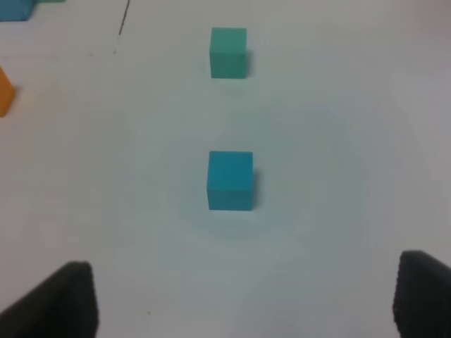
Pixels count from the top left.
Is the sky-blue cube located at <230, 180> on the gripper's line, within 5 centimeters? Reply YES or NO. NO.
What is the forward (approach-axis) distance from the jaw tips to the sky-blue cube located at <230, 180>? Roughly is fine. 24 centimeters.
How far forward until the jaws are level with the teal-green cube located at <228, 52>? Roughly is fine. 39 centimeters.
